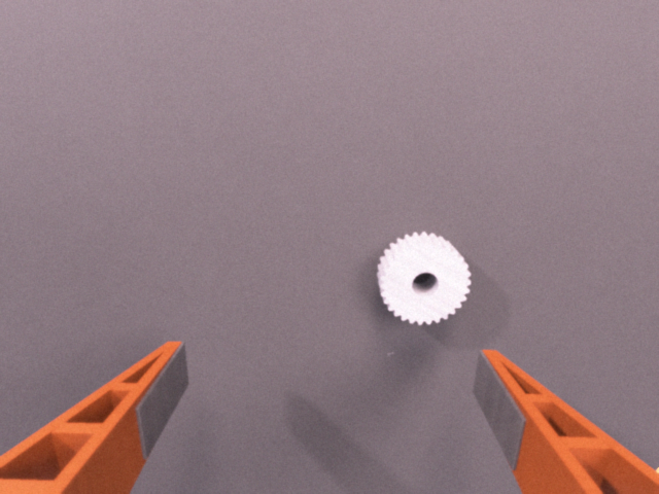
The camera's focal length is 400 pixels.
How far forward of the tool tip is point (414, 147), along the tool axis? Roughly is fine.
=> 2 cm.
How far forward of the tool tip is point (280, 73), along the tool axis? Roughly is fine.
=> 2 cm.
move needed by the fingertips to reach the gear, gripper frame
[A] left by 4 cm, down by 2 cm and forward by 1 cm [B] left by 4 cm, up by 2 cm and forward by 1 cm [C] right by 4 cm, up by 2 cm and forward by 1 cm [D] right by 4 cm, down by 2 cm and forward by 1 cm
=> [C] right by 4 cm, up by 2 cm and forward by 1 cm
I need to center on point (280, 73). Shift left or right?
[A] left [B] right
=> [A] left
Need to align with point (414, 147): what's my horizontal and vertical correction?
[A] right by 3 cm and down by 7 cm [B] left by 3 cm and down by 7 cm [C] right by 3 cm and up by 7 cm [D] left by 3 cm and up by 7 cm
=> [C] right by 3 cm and up by 7 cm
In this wrist-cam shot, should you move up or down to point straight at point (280, 73)?
[A] down [B] up
=> [B] up
In image terms, is point (453, 341) left of the end effector?
[A] Yes [B] No
=> [B] No
